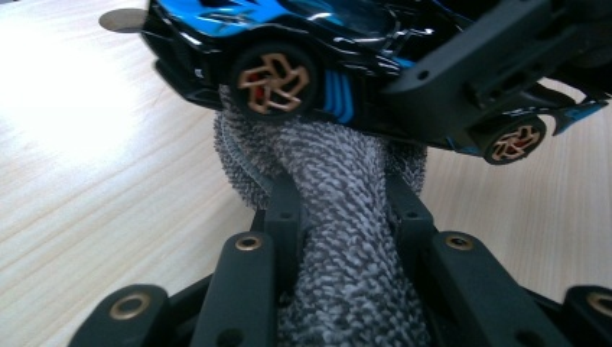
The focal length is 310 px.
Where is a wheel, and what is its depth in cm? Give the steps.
Position in the image: (273, 75)
Endpoints: (230, 81), (318, 81)
Size in pixels = 318 - 230 = 88 px
Actual size ~ 2.2 cm
Depth = focal length * actual size / size in pixels = 310 * 2.2 / 88 = 7.8 cm
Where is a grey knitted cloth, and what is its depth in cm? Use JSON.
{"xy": [354, 307], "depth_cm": 5.4}
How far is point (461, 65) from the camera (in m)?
0.075
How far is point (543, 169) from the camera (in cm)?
23.4
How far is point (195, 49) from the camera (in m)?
0.076
